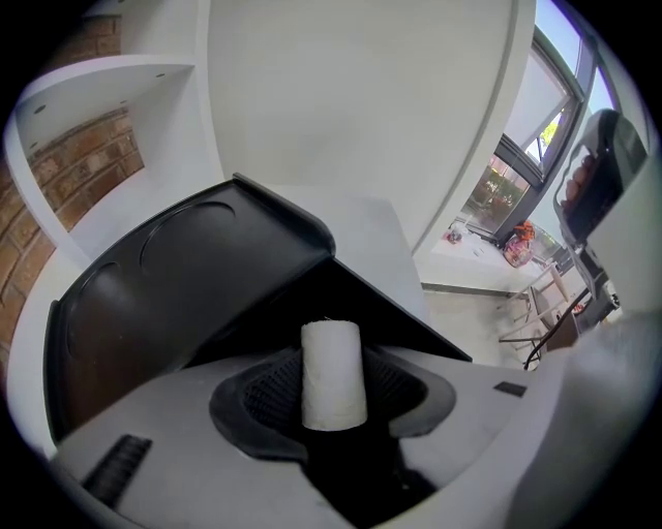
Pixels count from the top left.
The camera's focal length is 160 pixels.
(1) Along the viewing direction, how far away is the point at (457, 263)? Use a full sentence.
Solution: Measured from the camera, the point at (457, 263) is 830 mm away.
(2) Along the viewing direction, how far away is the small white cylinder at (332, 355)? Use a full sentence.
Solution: Measured from the camera, the small white cylinder at (332, 355) is 83 mm away.
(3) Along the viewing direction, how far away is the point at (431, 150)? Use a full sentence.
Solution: Measured from the camera, the point at (431, 150) is 425 mm away.
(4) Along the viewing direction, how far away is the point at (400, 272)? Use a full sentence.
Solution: Measured from the camera, the point at (400, 272) is 184 mm away.
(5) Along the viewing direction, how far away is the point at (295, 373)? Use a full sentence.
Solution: Measured from the camera, the point at (295, 373) is 78 mm away.
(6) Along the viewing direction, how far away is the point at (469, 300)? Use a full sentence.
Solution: Measured from the camera, the point at (469, 300) is 1116 mm away.
